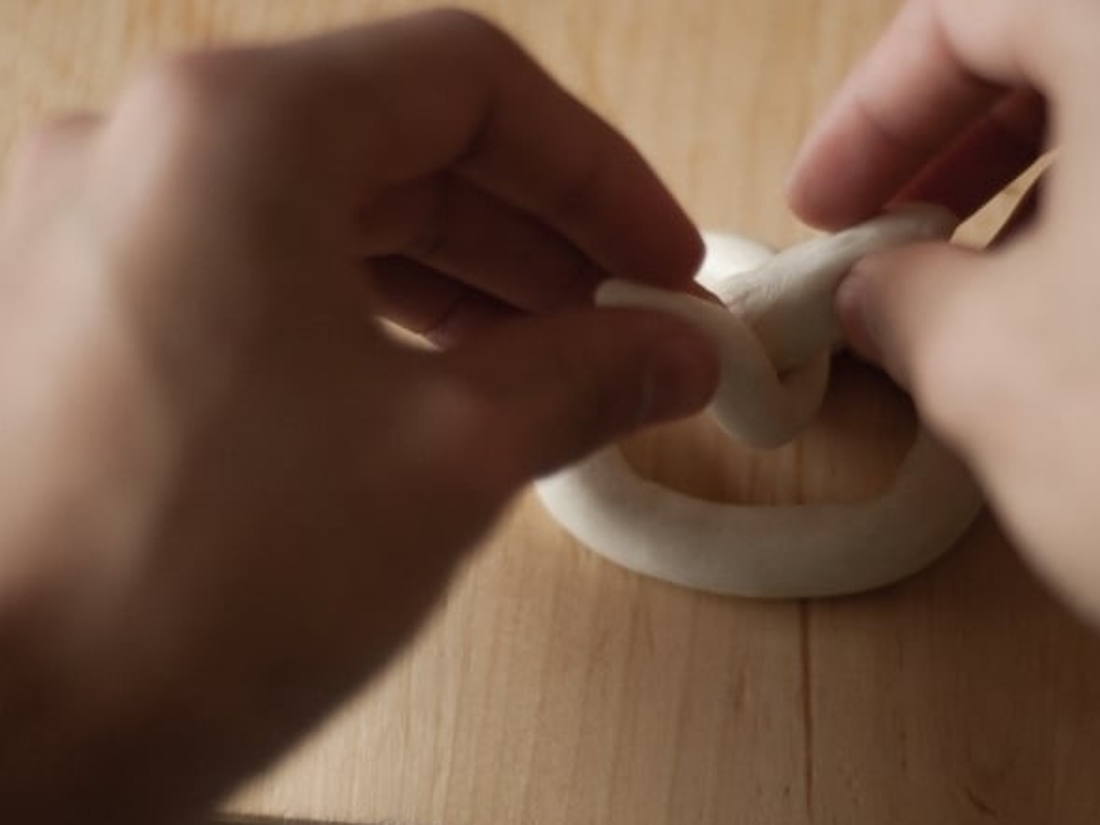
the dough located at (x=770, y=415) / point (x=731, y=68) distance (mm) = 111
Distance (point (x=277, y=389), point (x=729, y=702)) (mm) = 145
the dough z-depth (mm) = 426
